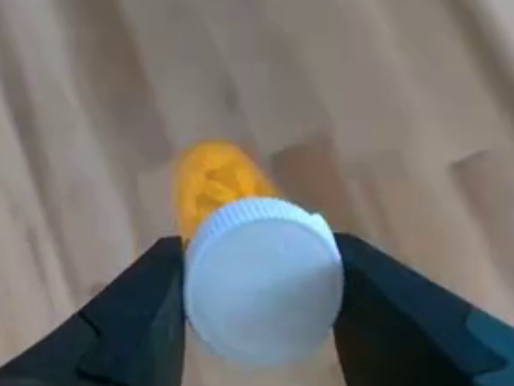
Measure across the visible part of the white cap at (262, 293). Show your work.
Real span ≈ 2.6 cm
Endpoints: (259, 362), (267, 198)
Apparent span = √((267 - 259)² + (362 - 198)²) = 164 px
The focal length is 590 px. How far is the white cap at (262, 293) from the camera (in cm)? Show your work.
Distance = focal length × real span / apparent span = 590 × 2.6 / 164 = 9.4 cm
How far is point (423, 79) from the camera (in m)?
0.346
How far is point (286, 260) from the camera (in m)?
0.093
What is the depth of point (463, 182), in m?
0.333
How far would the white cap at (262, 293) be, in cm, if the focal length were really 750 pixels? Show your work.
Distance = focal length × real span / apparent span = 750 × 2.6 / 164 = 11.9 cm
